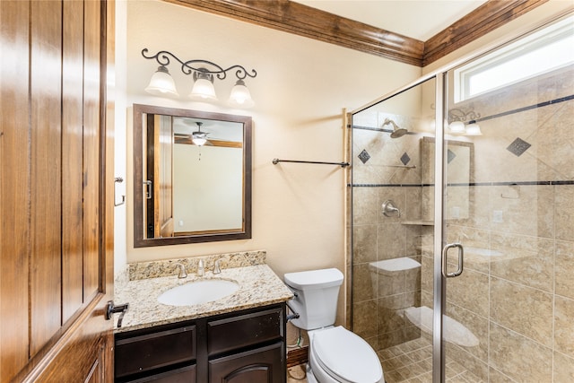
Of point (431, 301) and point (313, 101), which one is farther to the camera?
point (313, 101)

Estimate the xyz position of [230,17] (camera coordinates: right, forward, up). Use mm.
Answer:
(-400, 1728, 1223)

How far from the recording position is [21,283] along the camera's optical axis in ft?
1.37

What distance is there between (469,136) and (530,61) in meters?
0.46

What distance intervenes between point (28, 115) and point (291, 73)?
5.65 ft

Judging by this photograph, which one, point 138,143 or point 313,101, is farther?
point 313,101

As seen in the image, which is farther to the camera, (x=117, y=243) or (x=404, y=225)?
(x=404, y=225)

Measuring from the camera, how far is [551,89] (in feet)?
4.33

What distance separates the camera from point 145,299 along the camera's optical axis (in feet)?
4.07

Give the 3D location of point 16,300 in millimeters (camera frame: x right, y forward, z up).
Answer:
(-449, 408, -180)

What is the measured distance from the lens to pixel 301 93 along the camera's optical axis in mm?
1922

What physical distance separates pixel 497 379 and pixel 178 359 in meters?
1.91

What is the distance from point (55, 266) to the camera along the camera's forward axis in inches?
20.7

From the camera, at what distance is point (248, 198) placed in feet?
5.72

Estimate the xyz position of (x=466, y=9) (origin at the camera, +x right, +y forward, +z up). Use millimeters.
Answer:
(1384, 1892, 1402)

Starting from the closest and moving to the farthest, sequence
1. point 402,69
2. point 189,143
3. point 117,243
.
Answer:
point 117,243 → point 189,143 → point 402,69

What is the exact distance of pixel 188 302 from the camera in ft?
4.61

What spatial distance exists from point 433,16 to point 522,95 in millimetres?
1034

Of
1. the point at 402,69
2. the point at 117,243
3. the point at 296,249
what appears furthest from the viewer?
the point at 402,69

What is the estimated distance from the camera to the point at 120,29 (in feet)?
4.54

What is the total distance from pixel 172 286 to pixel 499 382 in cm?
209

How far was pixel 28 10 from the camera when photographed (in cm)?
42

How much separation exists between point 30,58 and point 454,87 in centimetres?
183
